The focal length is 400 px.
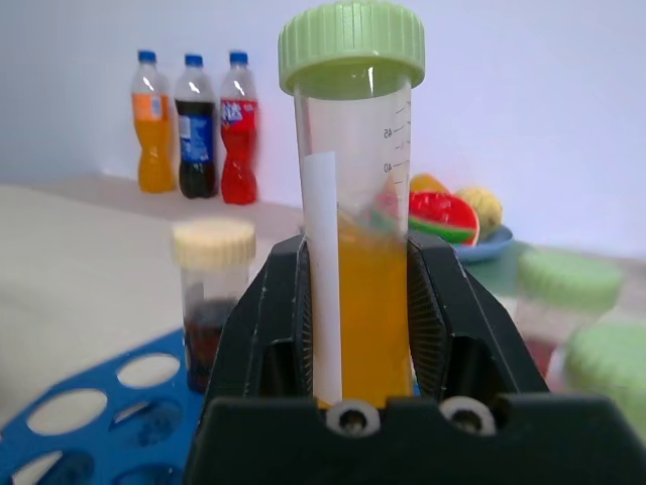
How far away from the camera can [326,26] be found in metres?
0.076

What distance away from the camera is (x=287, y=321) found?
6.7cm

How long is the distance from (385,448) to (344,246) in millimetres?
43

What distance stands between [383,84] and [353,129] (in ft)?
0.035

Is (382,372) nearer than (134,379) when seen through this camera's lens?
Yes

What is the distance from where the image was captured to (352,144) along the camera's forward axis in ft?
0.272

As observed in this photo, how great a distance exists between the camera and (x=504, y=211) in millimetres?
600

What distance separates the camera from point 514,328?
0.066m

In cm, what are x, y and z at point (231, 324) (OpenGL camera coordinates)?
(-1.5, -1.4, -6.8)

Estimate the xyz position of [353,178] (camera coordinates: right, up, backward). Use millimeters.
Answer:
(7, 13, -84)

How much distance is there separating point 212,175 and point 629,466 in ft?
2.432

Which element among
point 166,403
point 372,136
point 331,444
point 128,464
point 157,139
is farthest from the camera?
point 157,139

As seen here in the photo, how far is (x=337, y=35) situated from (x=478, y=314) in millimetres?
57

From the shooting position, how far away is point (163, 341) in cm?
21.4

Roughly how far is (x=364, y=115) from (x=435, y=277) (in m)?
0.035

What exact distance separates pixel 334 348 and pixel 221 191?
27.74 inches

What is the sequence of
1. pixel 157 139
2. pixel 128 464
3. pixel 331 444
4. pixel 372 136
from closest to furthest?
pixel 331 444 < pixel 372 136 < pixel 128 464 < pixel 157 139

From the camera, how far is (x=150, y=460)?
0.143 metres

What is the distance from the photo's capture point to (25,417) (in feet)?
0.515

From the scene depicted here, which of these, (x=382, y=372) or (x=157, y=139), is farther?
(x=157, y=139)

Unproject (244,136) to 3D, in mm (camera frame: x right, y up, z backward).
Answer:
(-126, 175, -677)

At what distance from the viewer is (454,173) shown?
1.996ft

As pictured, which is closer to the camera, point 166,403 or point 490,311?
point 490,311
